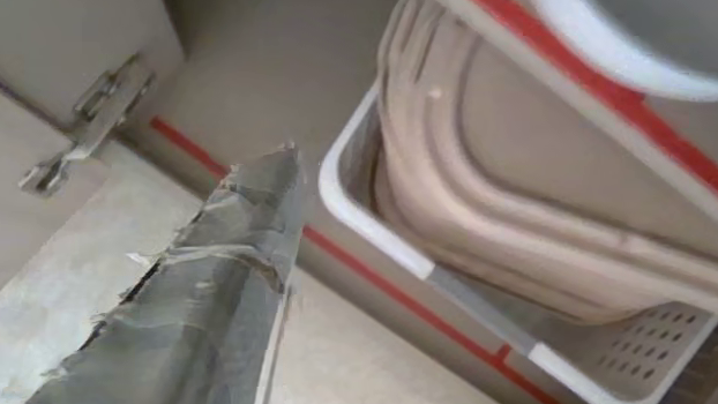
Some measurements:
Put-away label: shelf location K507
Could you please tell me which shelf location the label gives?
Shelf location K507
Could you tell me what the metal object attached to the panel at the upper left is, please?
A cabinet hinge
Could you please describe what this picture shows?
A gripper finger wrapped in worn grey tape reaches towards a white basket holding beige ridged items, beside a cabinet hinge and red strips on the surfaces.
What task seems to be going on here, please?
The gripper seems to be reaching into a cabinet that holds a basket.
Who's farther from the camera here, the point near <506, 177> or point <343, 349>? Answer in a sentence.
Between point <343, 349> and the point near <506, 177>, the one that lies farther from the camera is point <343, 349>.
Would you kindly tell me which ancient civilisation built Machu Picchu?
Machu Picchu was built by the Inca civilisation.
